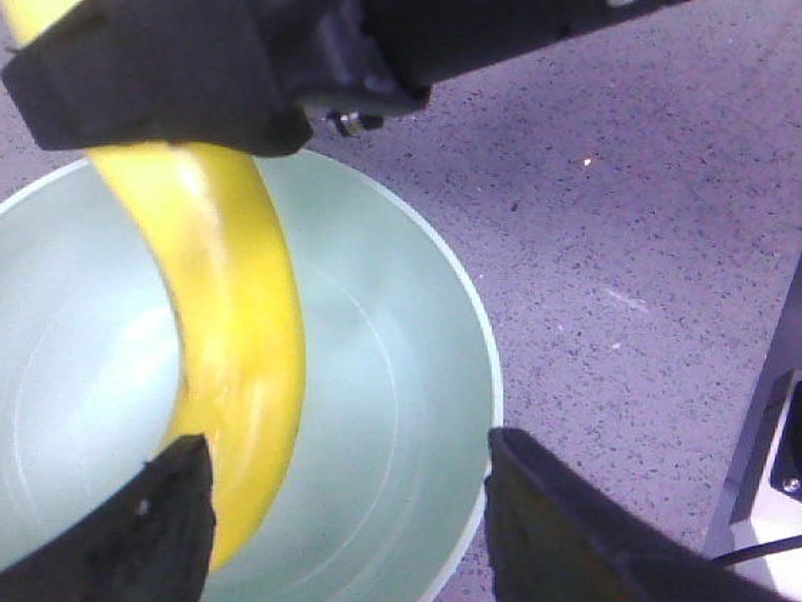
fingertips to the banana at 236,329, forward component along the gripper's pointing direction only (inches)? Roughly 2.7 in ahead of the tips.
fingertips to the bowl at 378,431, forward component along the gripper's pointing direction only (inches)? Roughly 6.3 in ahead of the tips.
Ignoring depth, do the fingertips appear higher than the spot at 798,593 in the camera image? Yes.
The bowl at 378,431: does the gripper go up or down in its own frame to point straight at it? It's down in the gripper's frame.
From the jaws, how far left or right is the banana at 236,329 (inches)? 1.1 in to the left, more or less.
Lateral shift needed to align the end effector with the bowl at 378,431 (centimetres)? It's 1.4 cm to the right.
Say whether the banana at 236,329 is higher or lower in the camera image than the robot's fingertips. In the camera image, the banana at 236,329 appears higher than the robot's fingertips.
